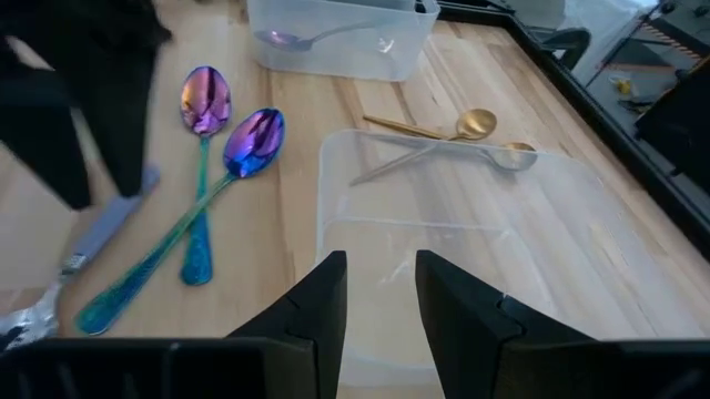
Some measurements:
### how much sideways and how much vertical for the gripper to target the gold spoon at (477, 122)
Adjust 11.9 centimeters right and 0.2 centimeters up.

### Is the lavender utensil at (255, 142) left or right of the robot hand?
From what I can see, left.

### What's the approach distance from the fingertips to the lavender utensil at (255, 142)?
Approx. 18.7 centimeters.

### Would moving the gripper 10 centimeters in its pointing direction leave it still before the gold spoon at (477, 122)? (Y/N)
Y.

